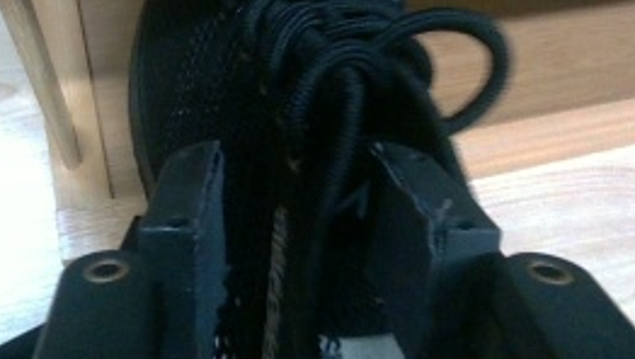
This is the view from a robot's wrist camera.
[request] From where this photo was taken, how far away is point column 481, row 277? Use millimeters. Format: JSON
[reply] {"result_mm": 80}
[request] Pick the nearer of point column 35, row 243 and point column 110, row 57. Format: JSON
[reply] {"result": "point column 35, row 243"}
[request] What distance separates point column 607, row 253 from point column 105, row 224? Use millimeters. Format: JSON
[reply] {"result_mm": 210}
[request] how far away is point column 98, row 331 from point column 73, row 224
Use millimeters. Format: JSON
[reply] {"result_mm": 137}
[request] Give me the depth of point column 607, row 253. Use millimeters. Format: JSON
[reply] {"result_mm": 245}
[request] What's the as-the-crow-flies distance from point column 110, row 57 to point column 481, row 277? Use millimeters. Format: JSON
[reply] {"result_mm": 192}
